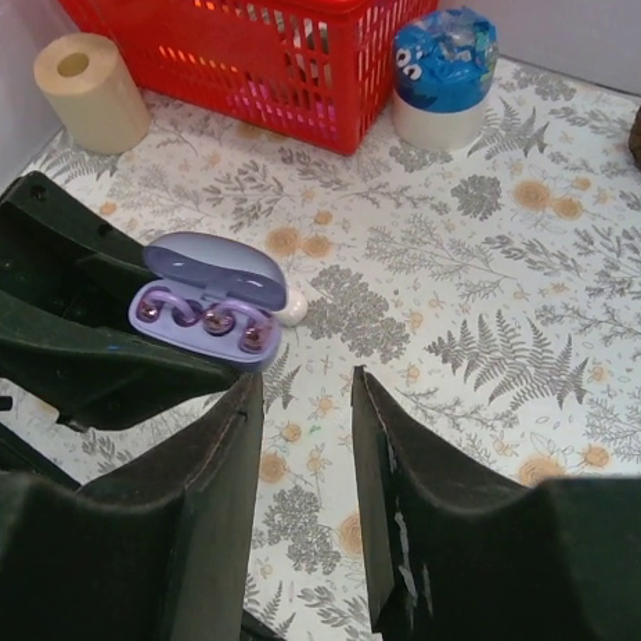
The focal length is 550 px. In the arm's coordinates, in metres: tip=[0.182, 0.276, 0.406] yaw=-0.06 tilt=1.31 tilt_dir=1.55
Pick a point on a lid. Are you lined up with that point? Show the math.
Lid: at (220, 266)
Going straight down, the gripper lands at: (370, 511)
Gap right in the image ≈ -0.040 m
Gap up in the image ≈ 0.059 m
Image right, in the arm's axes = (cos(yaw), sin(yaw)) = (cos(-0.06), sin(-0.06)) = (0.998, -0.060)
Image up, in the arm's axes = (-sin(yaw), cos(yaw)) = (0.060, 0.998)
Move = gap right × image right + gap up × image up = -0.040 × (0.998, -0.060) + 0.059 × (0.060, 0.998) = (-0.036, 0.061) m
New position = tip + move = (0.182, 0.276) + (-0.036, 0.061) = (0.146, 0.337) m
Length of the move = √((-0.036)² + 0.061²) = 0.071 m
Lined up (within 0.02 m)? 0.071 ≥ 0.02, so no
